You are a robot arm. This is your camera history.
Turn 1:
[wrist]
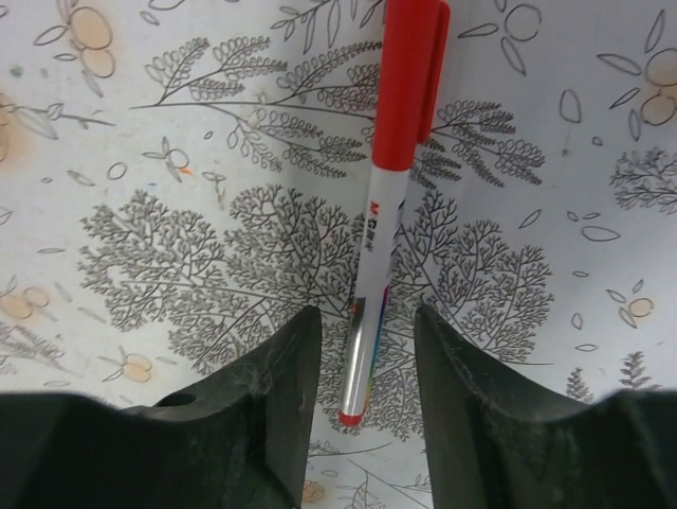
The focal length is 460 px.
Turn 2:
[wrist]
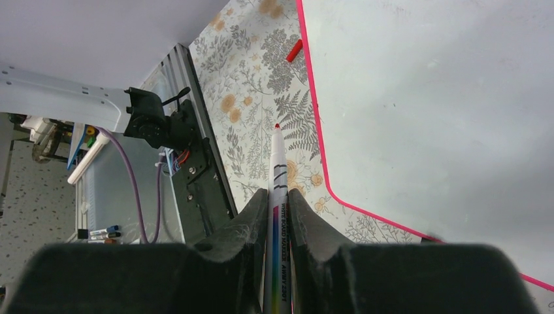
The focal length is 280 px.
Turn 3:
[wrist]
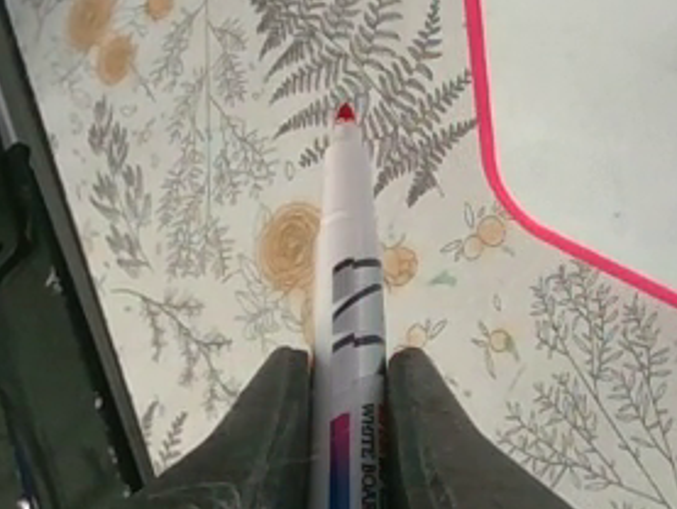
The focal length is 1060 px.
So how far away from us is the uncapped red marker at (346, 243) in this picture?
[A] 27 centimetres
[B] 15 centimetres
B
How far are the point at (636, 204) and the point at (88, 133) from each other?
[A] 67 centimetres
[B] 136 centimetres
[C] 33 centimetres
C
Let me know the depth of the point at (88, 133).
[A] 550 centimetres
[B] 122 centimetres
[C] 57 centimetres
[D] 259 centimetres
C
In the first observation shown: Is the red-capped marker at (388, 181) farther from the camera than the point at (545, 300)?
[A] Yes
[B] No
B
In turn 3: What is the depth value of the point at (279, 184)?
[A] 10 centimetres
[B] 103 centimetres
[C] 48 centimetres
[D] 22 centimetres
C
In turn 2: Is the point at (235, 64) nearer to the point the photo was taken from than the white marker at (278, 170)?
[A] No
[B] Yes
A
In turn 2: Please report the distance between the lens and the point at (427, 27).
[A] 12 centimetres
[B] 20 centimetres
B
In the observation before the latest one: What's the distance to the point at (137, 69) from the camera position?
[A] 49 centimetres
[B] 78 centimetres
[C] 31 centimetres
B
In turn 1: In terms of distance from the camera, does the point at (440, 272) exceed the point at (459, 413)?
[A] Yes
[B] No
A
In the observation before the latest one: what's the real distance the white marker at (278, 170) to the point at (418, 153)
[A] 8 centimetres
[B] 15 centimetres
B
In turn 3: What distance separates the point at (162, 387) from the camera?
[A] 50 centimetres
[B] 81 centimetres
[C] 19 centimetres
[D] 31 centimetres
A
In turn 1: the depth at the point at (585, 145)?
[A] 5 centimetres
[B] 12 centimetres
B
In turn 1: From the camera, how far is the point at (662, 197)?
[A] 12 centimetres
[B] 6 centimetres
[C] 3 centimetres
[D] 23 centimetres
A
